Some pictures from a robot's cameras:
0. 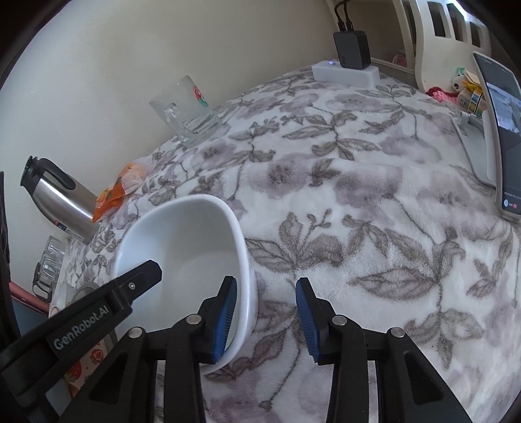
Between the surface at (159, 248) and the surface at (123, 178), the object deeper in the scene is the surface at (123, 178).
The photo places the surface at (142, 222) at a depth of 0.137 m.
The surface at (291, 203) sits 0.169 m from the camera.
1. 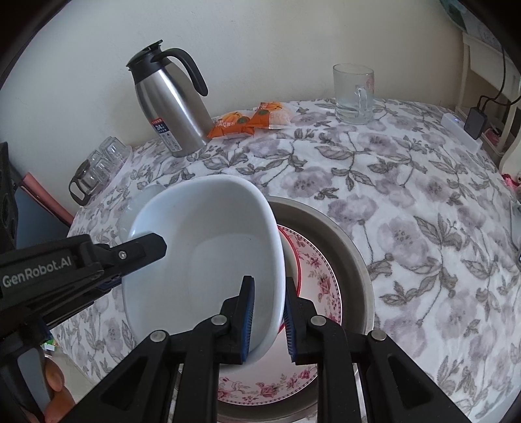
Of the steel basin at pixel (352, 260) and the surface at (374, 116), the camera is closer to the steel basin at pixel (352, 260).
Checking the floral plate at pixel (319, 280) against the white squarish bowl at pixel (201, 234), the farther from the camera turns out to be the floral plate.
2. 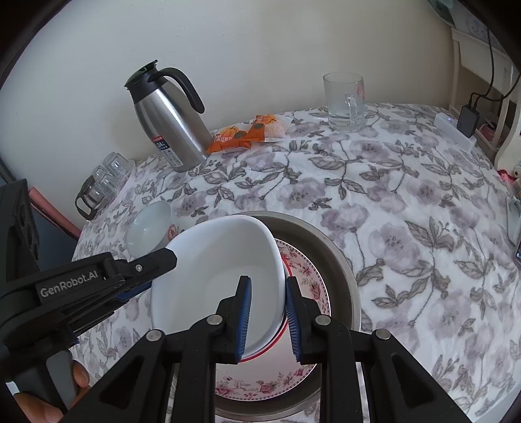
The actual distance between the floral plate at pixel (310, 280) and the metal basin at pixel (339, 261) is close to 0.035 m.
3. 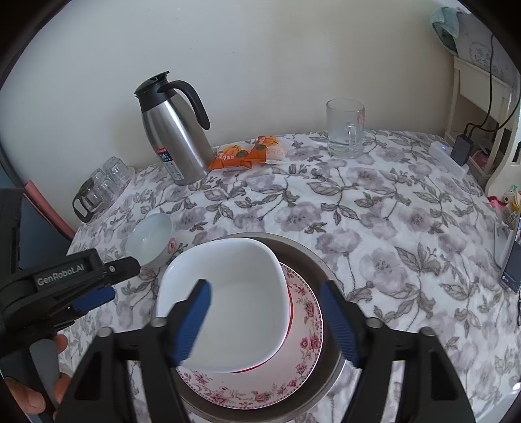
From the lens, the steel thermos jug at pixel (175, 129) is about 0.356 m away.
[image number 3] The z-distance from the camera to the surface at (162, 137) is 0.356 m.
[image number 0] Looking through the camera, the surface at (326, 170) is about 0.167 m away.
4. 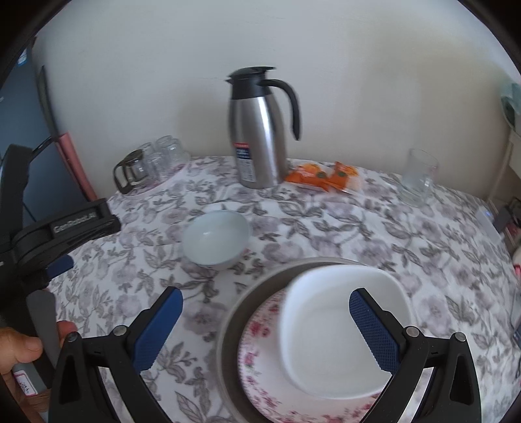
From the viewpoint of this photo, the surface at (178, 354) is 0.225 m away.
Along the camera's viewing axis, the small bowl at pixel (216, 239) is 0.337 m out.
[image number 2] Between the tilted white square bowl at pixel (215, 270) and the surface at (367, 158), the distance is 0.302 m.
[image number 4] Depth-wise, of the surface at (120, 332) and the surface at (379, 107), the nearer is the surface at (120, 332).
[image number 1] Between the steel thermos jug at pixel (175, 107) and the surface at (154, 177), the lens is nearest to the steel thermos jug at pixel (175, 107).
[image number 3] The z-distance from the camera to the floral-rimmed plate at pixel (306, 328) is 0.191 m.
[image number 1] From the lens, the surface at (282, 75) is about 0.389 m away.
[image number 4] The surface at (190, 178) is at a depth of 0.540 m.
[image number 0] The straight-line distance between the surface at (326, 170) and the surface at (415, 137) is 0.113 m.
